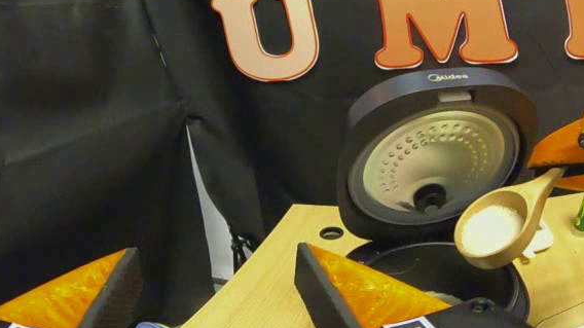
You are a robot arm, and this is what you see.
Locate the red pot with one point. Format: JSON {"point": null}
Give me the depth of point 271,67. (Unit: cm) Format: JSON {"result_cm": 86.6}
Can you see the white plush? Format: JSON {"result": false}
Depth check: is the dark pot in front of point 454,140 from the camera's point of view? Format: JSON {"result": false}
